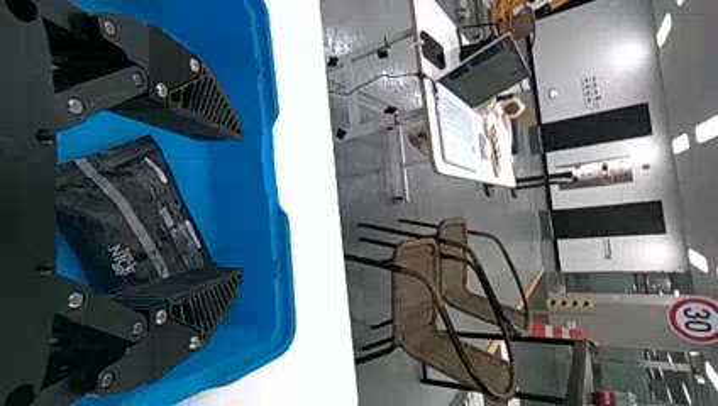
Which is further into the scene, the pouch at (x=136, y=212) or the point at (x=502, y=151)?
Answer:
That's the point at (x=502, y=151).
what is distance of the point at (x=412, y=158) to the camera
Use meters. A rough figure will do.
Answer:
Its depth is about 2.49 m.
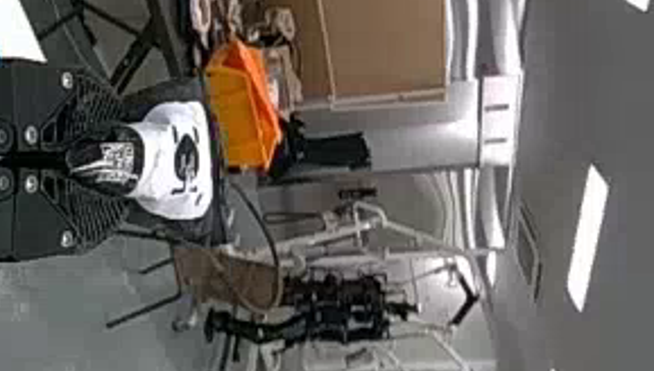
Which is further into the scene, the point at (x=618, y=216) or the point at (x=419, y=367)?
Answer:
That's the point at (x=419, y=367).
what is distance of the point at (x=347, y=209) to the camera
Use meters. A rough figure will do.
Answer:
Its depth is about 3.85 m.
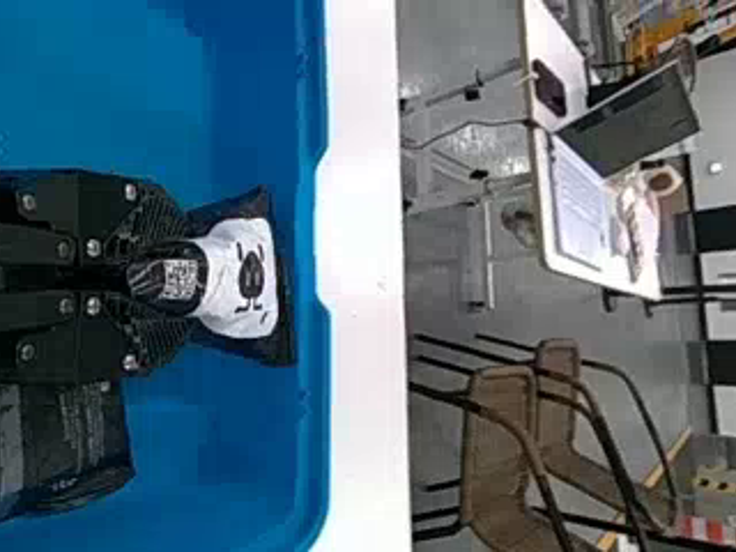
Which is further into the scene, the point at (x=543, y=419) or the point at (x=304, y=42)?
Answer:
That's the point at (x=543, y=419).
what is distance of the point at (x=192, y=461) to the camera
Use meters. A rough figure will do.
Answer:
Its depth is about 0.27 m.
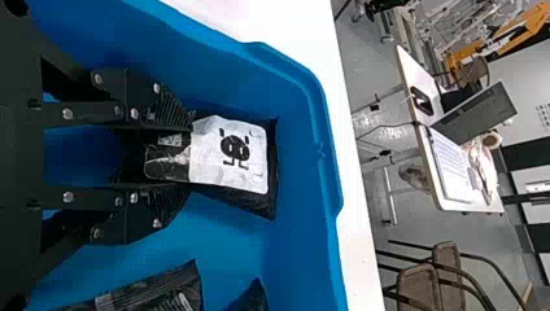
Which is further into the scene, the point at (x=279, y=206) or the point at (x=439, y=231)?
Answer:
That's the point at (x=439, y=231).
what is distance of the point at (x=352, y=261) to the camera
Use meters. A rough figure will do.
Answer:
Its depth is about 0.33 m.
